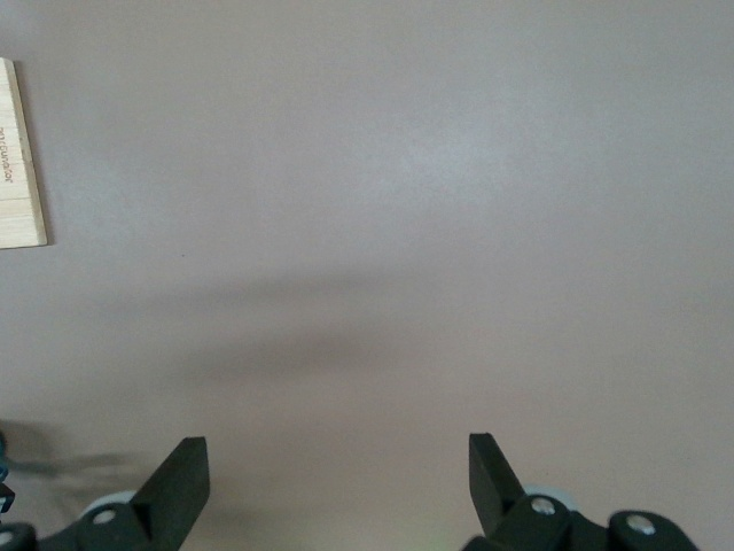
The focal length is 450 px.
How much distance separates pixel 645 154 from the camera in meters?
0.566

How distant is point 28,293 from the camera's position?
61.6 cm

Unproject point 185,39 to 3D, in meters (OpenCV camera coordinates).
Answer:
(-0.234, -0.301, 0.557)

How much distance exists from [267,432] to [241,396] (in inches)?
2.57

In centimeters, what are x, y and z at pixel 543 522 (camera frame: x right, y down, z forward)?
(3.9, 5.6, 9.9)

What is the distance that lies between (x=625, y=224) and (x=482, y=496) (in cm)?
55.3

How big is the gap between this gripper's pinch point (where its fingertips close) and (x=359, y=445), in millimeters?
513

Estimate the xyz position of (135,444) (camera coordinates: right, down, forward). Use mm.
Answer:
(-346, 247, 650)

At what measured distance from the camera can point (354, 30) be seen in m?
0.551

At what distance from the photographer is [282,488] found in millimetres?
656

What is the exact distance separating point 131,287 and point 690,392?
0.795 metres

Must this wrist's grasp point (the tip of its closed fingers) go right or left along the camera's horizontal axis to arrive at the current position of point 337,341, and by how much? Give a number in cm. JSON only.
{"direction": "left", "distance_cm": 3.4}

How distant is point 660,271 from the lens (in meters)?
0.590

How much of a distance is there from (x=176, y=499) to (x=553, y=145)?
57.8 cm

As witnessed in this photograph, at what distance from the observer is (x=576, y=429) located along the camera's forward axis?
0.630 m

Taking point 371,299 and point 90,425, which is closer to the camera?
point 371,299

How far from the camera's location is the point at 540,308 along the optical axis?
0.603m

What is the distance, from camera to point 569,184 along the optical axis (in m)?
0.575

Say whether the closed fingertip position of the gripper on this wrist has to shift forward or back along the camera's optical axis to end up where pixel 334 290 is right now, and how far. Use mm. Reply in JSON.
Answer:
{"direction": "forward", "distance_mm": 442}

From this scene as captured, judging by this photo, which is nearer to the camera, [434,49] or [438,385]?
[434,49]

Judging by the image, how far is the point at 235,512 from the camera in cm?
66.5

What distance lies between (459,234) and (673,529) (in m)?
0.512

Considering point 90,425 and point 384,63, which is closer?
point 384,63

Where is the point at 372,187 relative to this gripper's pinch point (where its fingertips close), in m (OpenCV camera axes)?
(0.014, -0.177, 0.418)

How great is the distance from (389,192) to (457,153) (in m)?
0.100
